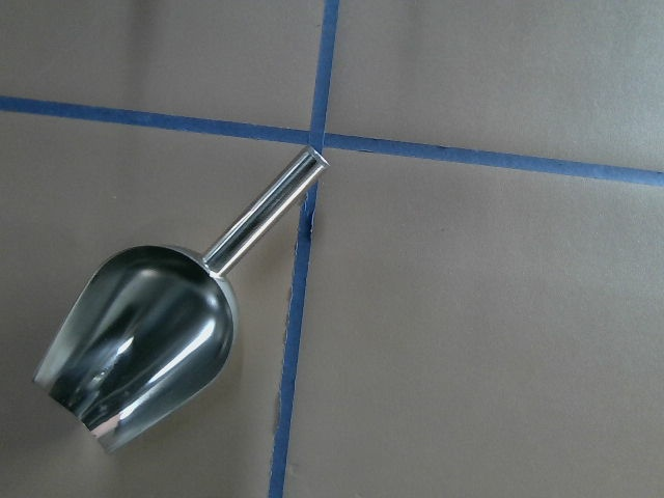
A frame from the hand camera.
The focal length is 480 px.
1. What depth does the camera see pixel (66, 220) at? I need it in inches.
~13.1 inches.
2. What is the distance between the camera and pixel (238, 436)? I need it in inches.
~13.1 inches.
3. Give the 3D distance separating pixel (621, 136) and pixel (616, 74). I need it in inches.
~1.8 inches.
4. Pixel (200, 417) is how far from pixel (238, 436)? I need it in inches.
~1.1 inches.
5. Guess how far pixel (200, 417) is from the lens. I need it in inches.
~13.1 inches.
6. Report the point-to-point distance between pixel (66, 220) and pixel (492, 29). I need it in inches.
~13.0 inches.
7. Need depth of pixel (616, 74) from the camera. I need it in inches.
~13.6 inches.
